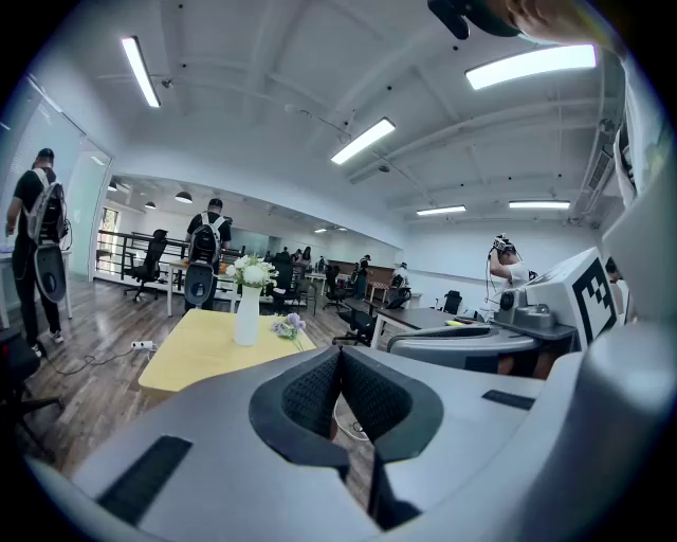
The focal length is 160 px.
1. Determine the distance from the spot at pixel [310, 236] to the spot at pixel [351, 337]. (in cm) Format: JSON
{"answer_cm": 490.1}
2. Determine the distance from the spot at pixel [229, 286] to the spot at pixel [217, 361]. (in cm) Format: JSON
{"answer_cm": 384.2}
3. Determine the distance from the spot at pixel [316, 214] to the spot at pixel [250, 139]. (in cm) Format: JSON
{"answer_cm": 246.8}
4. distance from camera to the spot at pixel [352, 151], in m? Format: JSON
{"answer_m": 2.312}
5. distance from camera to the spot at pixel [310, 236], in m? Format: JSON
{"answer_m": 6.458}
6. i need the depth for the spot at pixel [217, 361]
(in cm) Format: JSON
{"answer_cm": 44.0}
